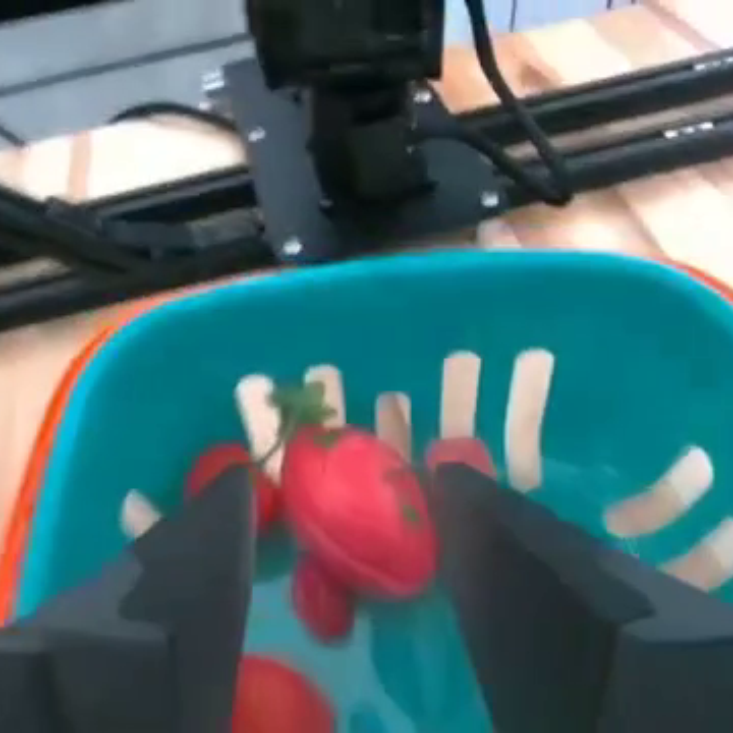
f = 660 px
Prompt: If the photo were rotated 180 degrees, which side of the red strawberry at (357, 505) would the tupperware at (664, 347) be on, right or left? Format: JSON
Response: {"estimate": "left"}

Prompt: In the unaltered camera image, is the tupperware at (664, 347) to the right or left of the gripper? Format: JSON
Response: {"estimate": "right"}

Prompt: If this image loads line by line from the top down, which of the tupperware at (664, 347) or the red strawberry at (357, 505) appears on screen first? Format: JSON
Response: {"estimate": "the tupperware"}

